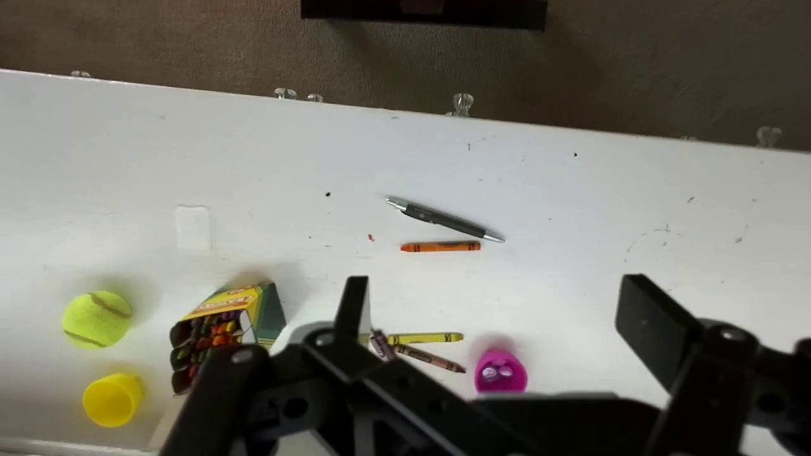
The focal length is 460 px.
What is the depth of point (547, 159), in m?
0.512
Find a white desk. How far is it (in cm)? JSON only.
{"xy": [569, 209], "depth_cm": 52.3}
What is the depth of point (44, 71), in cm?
144.9
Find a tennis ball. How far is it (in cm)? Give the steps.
Position in the image: (96, 320)
Edge pixels: (96, 291), (96, 348)
Apparent span = 348 - 291 = 57 px
Actual span ≈ 6.3 cm
Depth = focal length * actual span / apparent span = 460 * 6.3 / 57 = 50.8 cm
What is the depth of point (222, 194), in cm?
52.4
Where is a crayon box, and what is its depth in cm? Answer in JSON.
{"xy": [269, 314], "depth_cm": 51.1}
